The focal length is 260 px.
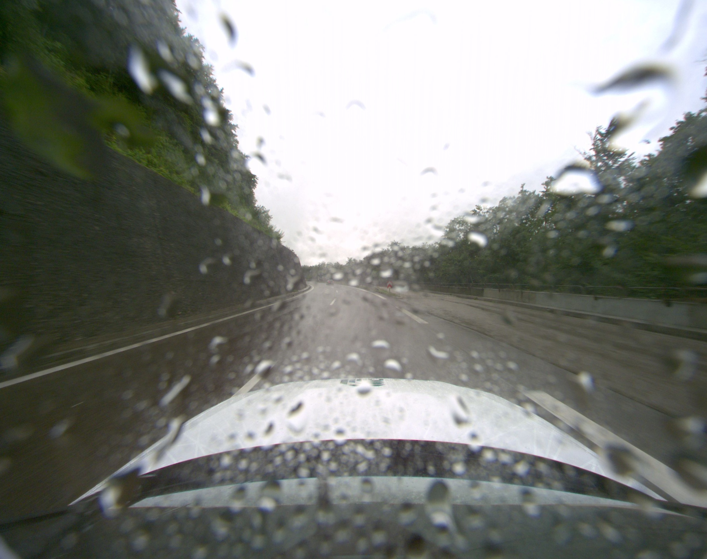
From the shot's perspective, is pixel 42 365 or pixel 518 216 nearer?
pixel 42 365

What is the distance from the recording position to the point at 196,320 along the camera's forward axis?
10.3 meters

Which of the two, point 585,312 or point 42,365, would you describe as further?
point 585,312

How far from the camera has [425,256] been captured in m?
51.6

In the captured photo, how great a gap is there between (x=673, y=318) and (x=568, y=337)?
15.3 ft

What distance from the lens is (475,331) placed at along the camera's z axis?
747 centimetres

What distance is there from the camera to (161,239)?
10.6m

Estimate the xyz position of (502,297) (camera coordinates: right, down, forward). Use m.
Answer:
(10.37, 1.40, 18.99)

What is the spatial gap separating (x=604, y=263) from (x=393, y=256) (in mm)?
15778

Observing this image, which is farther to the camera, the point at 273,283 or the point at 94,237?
the point at 273,283

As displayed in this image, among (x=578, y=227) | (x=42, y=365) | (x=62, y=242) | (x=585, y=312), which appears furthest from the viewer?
(x=578, y=227)

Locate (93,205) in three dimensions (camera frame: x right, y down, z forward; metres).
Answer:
(-8.07, -2.18, 8.04)

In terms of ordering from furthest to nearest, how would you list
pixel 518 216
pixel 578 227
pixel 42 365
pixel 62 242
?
1. pixel 518 216
2. pixel 578 227
3. pixel 62 242
4. pixel 42 365

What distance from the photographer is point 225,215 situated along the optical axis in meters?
17.5

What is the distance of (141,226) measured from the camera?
977cm

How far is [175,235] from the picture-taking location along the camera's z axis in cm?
1163

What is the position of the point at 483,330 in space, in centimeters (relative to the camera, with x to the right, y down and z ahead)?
(365, 152, 775)

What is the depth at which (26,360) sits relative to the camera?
5023mm

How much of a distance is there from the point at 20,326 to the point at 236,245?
41.9 ft

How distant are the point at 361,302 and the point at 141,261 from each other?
767 inches

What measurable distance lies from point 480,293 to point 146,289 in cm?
2282

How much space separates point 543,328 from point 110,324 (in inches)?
501

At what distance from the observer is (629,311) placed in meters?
9.64
